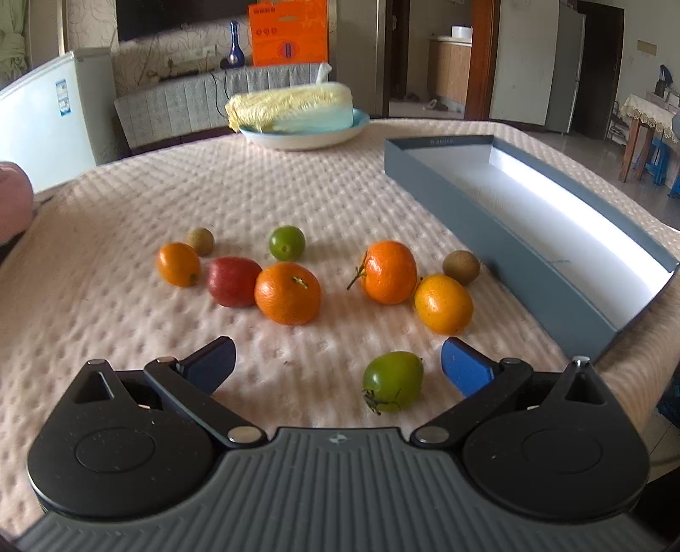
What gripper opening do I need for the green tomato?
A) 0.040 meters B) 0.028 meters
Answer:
B
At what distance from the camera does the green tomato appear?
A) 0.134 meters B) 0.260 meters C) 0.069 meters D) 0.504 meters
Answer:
A
